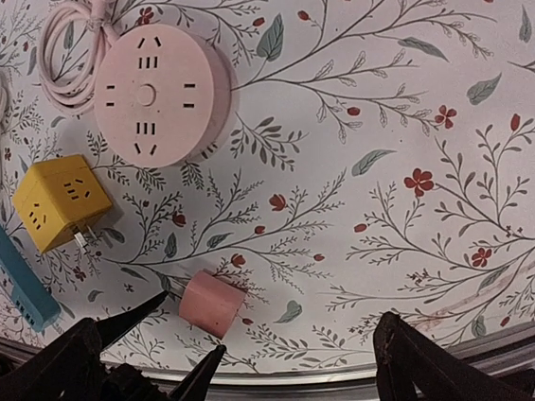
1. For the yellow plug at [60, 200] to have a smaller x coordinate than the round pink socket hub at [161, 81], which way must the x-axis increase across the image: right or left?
right
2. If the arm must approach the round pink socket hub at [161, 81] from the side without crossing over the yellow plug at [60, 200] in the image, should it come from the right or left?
right
